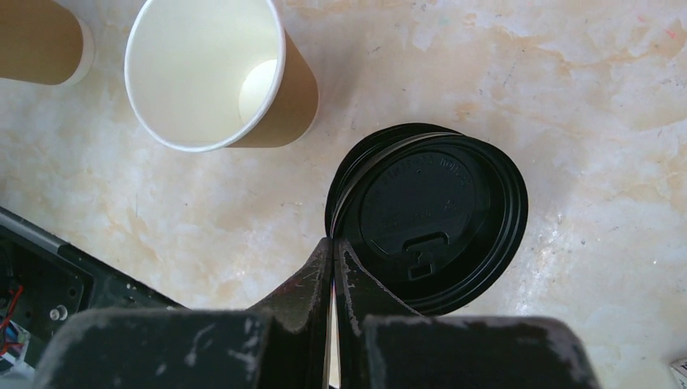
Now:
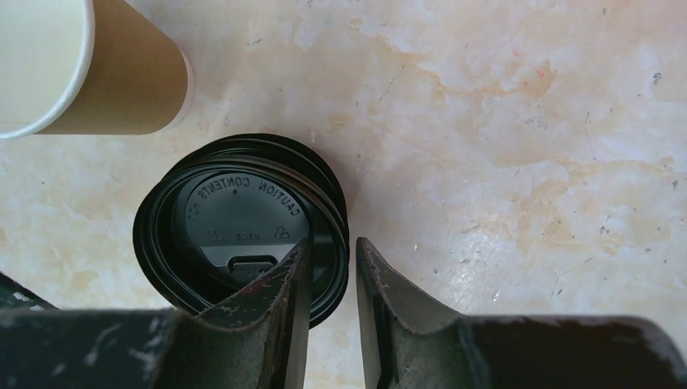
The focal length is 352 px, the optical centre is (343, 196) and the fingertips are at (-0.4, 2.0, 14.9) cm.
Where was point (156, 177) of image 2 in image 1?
[290, 185]
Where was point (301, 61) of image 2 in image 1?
[421, 61]
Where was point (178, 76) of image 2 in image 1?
[313, 89]
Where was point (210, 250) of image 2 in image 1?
[382, 239]
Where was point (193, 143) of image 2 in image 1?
[322, 150]
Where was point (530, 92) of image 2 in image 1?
[662, 54]
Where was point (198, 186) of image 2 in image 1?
[381, 174]
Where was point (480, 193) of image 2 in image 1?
[620, 159]
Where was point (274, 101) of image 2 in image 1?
[398, 101]
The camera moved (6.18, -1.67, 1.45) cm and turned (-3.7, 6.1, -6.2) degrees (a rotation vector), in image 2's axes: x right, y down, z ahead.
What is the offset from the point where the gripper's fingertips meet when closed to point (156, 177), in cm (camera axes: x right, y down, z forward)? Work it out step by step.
Same point in image 1: (290, 185)
Lens distortion: small
Without the rotation = (290, 185) rotated by (3.7, -6.1, 6.2) degrees = (253, 154)
Disparity in x = 253 - 156 = 97 px
Pixels from centre = 253 - 343 = -90 px
Depth = (focal length * move right - pixels from centre * move ahead) / disparity = (352 * 6.18 - (-90) * 1.45) / 97 = (2175.36 - (-130.5)) / 97 = 2305.86 / 97 = 23.8 cm
Right of the camera: about -12.8 cm
Down from the camera: about -1.4 cm
Offset = (right, down, depth) - fingertips = (-12.8, -1.4, 23.8) - (-0.4, 2.0, 14.9) = (-12.4, -3.4, 8.9) cm
Would the fingertips close on that exact spot? no
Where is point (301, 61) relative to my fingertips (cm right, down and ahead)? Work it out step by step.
Same point in image 1: (421, 61)
Lens distortion: small
Without the rotation = (421, 61) rotated by (3.7, -6.1, 6.2) degrees = (399, 45)
Disparity in x = 399 - 301 = 98 px
Pixels from centre = 399 - 343 = 56 px
Depth = (focal length * move right - pixels from centre * move ahead) / disparity = (352 * 6.18 - 56 * 1.45) / 98 = (2175.36 - 81.2) / 98 = 2094.16 / 98 = 21.4 cm
Right of the camera = (x - centre x) * depth / focal length = (301 - 343) * 21.4 / 352 = -2.6 cm
Down from the camera = (y - centre y) * depth / focal length = (61 - 196) * 21.4 / 352 = -8.2 cm
Offset = (right, down, depth) - fingertips = (-2.6, -8.2, 21.4) - (-0.4, 2.0, 14.9) = (-2.2, -10.2, 6.5) cm
Would the fingertips close on that exact spot? no
